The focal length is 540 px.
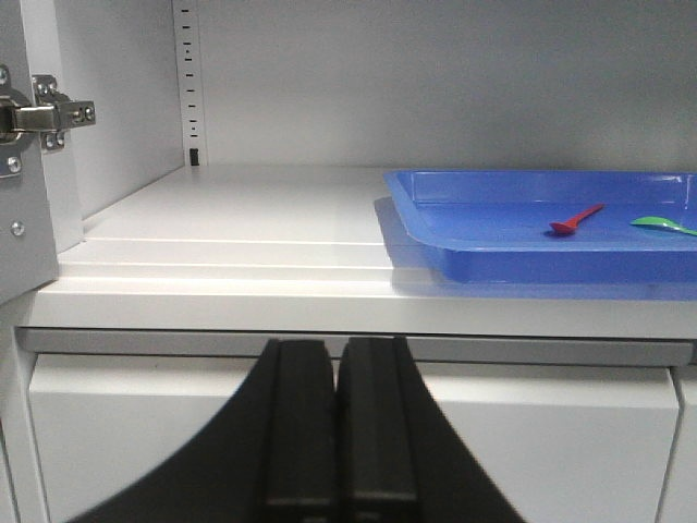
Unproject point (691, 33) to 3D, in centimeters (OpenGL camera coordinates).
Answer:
(45.2, 25.9, -68.6)

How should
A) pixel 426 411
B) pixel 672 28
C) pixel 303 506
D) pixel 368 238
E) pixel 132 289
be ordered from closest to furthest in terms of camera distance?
pixel 303 506
pixel 426 411
pixel 132 289
pixel 368 238
pixel 672 28

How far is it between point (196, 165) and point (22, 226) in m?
0.45

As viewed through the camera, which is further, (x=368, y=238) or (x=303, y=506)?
(x=368, y=238)

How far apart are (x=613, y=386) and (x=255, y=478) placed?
341 mm

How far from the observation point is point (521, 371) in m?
0.35

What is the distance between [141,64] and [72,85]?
0.16 m

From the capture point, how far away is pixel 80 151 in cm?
44.8

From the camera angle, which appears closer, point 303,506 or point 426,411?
point 303,506

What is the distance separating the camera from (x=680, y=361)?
1.109ft

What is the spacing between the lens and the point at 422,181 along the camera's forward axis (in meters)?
0.52

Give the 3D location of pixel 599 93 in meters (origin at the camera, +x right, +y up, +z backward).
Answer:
(0.348, 0.189, -0.712)

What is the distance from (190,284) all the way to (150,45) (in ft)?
1.25

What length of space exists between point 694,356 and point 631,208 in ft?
0.66

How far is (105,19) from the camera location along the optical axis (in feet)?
1.59

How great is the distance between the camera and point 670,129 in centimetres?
72.1

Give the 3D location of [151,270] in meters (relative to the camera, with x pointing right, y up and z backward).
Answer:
(-0.118, -0.022, -0.348)

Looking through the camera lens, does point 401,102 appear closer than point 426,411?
No

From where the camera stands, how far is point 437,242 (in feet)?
1.01

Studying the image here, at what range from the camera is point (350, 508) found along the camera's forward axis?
68 mm

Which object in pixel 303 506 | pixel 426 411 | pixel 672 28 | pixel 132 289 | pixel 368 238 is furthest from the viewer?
pixel 672 28

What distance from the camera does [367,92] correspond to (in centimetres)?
72.1

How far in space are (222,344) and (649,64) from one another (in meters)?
0.66
